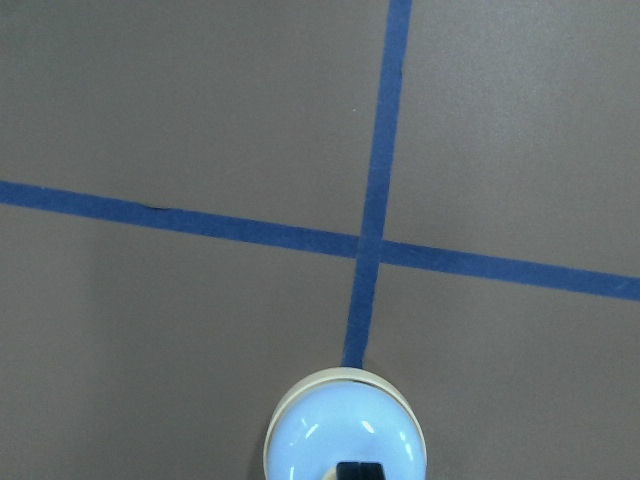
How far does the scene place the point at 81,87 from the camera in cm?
20.3

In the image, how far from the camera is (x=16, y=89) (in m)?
0.204

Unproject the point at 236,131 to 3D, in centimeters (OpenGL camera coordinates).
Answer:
(-3.7, 4.7, -20.2)

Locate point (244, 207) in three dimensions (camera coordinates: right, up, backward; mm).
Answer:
(-33, 13, -200)

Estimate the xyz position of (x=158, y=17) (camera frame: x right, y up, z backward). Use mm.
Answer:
(-72, 98, -205)

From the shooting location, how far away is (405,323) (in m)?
0.196

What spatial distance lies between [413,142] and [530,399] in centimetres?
12.0

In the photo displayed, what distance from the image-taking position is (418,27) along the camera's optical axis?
20.3 centimetres

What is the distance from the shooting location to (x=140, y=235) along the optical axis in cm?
19.9

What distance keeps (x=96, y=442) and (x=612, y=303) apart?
227mm

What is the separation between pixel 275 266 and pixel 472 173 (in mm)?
94

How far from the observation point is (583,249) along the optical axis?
198mm

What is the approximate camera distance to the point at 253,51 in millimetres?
204

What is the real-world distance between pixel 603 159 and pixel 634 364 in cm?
8.9

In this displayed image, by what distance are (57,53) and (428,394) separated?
8.67 inches

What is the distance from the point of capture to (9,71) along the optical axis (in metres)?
0.204

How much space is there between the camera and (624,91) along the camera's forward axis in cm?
20.2

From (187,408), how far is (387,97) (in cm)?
15.9
